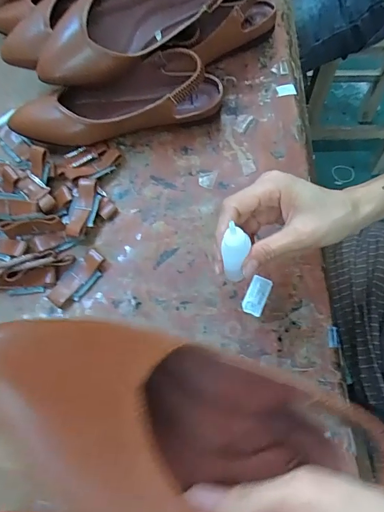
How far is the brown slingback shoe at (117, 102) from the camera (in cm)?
43.1
